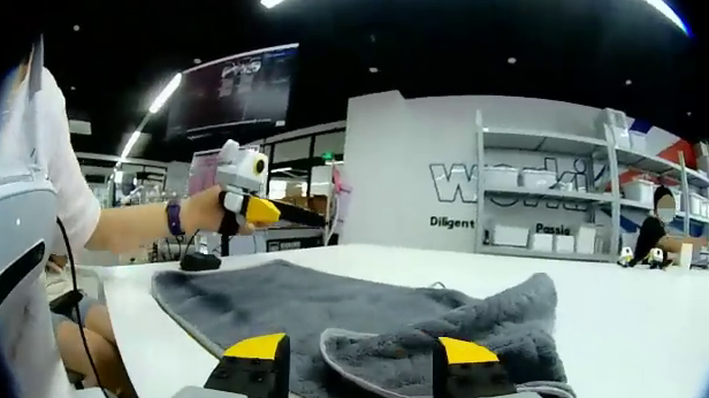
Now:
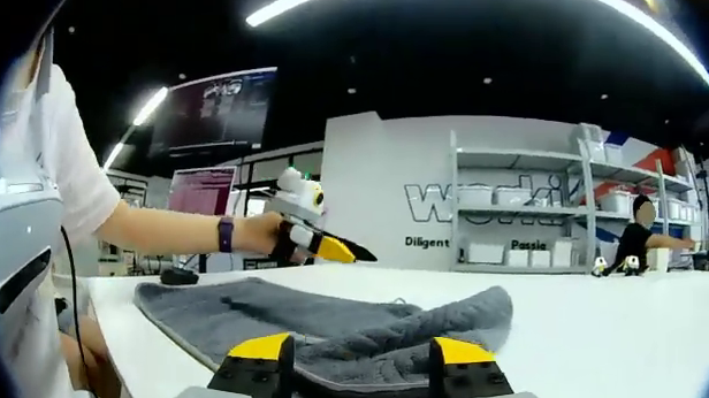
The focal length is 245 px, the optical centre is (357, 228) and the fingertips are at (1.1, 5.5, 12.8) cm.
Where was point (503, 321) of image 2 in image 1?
[548, 311]
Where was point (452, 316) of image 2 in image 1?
[507, 307]
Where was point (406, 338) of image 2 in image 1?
[462, 331]
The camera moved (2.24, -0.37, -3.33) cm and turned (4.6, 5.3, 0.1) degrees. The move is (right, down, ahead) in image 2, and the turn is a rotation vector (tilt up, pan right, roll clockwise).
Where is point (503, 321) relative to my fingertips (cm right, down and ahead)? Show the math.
Match in image 1: (548, 311)
Lens distortion: too large to triangulate
Depth by eye ≈ 28.5 cm
Right of the camera ≈ 20.8 cm
Down from the camera ≈ 13.3 cm
From the fingertips = (right, down, depth) − fingertips = (20.8, 13.3, 28.5) − (1.1, 5.5, 12.8) = (19.7, 7.8, 15.7) cm
Is that point where the fingertips would close? no
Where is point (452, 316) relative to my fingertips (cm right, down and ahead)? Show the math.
Match in image 1: (507, 307)
Lens distortion: too large to triangulate
Depth by eye ≈ 25.1 cm
Right of the camera ≈ 10.9 cm
Down from the camera ≈ 10.1 cm
From the fingertips = (right, down, depth) − fingertips = (10.9, 10.1, 25.1) − (1.1, 5.5, 12.8) = (9.8, 4.6, 12.3) cm
Is that point where the fingertips would close? no
